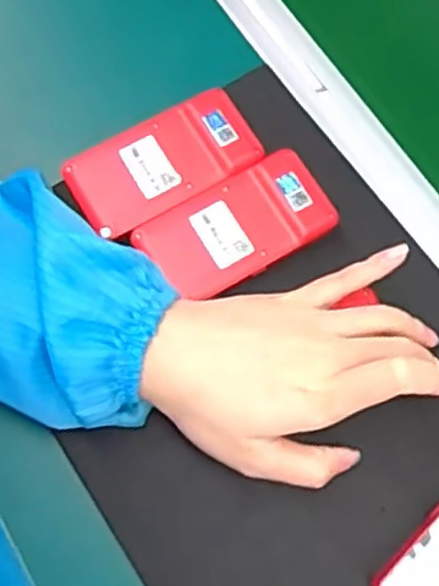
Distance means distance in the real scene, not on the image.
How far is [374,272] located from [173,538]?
188 mm

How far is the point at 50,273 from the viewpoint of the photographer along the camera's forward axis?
38.4cm

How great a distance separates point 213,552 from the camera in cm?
43.9

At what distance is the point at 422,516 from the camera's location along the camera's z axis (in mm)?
440

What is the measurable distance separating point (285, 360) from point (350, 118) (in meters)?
0.213

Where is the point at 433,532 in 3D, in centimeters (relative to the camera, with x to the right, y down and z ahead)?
(11.8, 13.1, 43.0)

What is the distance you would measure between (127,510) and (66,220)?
6.60 inches

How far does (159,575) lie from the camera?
0.436 m

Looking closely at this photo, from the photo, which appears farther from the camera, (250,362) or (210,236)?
(210,236)

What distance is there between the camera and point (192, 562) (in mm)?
438

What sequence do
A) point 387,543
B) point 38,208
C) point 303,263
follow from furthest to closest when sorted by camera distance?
point 303,263, point 387,543, point 38,208

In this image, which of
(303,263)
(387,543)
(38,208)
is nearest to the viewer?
(38,208)

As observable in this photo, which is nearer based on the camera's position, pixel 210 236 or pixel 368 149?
pixel 210 236

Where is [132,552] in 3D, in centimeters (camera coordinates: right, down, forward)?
(-4.8, 14.3, 43.9)

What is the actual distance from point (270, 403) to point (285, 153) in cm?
17.2

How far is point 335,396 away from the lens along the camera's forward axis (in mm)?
396

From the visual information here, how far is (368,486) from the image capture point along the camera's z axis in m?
0.446

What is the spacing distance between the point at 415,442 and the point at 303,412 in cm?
9.3

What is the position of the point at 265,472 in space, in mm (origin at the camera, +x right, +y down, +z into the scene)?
(25, 94, 412)

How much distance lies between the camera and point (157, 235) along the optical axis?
0.473 m

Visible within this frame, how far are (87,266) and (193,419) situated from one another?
0.318ft

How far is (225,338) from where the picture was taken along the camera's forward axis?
411 mm

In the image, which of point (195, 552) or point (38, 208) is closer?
point (38, 208)
